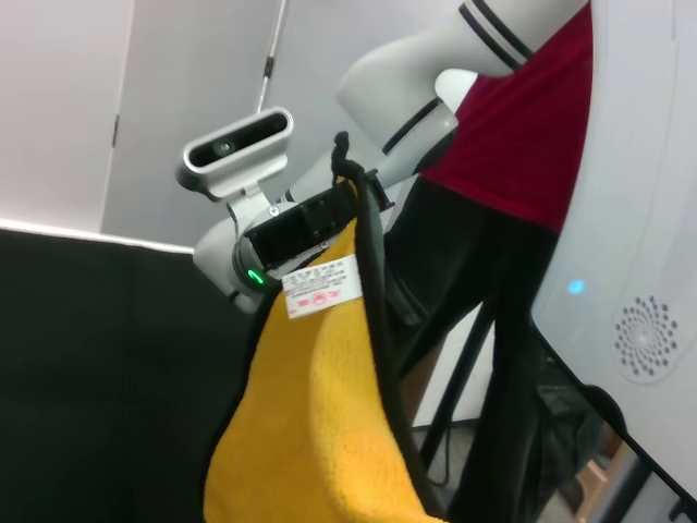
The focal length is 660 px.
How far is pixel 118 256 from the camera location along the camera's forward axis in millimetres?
891

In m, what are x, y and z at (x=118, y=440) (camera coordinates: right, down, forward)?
(-0.211, 0.167, 0.634)

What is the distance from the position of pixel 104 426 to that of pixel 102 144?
1.201 feet

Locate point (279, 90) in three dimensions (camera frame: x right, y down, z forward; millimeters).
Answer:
(-85, -239, 915)

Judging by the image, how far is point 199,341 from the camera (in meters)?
0.80

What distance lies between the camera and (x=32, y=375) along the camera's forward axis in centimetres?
66.5

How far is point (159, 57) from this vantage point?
2.666 ft

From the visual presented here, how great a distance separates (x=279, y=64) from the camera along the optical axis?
897 mm

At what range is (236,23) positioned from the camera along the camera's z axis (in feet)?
2.75

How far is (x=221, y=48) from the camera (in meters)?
0.84

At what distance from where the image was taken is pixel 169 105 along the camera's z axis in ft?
2.77

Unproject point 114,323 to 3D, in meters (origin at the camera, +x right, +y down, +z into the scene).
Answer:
(-0.261, 0.068, 0.771)

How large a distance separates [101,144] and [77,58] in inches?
4.20

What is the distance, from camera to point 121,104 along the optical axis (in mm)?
822

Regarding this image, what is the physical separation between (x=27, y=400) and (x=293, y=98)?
0.52 metres

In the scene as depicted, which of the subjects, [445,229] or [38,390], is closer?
[38,390]

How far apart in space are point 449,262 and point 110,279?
443mm

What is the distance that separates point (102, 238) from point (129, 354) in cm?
22.9

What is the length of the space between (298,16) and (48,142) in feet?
1.16
